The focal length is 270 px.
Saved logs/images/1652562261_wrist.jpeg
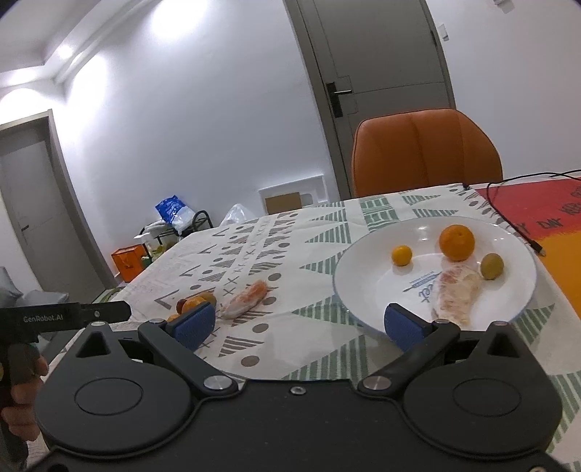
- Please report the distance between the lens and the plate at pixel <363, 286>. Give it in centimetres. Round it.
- 27 centimetres
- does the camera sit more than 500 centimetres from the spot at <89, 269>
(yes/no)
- No
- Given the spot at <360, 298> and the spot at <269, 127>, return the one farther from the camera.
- The spot at <269, 127>
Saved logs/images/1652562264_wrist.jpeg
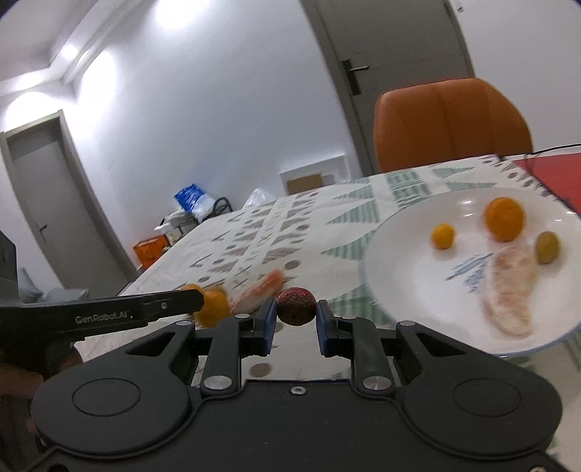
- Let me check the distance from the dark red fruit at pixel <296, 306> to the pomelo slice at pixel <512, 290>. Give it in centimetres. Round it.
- 15 centimetres
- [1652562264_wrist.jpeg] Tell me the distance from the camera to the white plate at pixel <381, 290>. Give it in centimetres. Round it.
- 18 centimetres
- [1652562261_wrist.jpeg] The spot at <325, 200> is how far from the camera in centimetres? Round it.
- 178 centimetres
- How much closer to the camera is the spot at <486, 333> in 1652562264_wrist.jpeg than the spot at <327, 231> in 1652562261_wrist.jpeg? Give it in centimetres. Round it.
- 30 centimetres
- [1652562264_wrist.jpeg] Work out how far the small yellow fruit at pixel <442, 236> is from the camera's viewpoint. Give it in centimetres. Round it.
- 23 centimetres
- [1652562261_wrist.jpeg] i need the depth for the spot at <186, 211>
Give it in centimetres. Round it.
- 195 centimetres
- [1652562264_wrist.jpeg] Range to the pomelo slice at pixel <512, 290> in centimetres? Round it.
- 14 centimetres
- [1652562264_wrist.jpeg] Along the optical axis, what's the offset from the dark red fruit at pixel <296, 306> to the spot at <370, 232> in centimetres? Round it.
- 19 centimetres
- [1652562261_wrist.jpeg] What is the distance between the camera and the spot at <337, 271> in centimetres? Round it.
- 27 centimetres
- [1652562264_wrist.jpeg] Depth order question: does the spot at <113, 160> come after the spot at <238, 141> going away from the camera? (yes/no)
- Yes
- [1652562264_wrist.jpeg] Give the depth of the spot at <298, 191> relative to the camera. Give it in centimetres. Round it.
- 178 centimetres
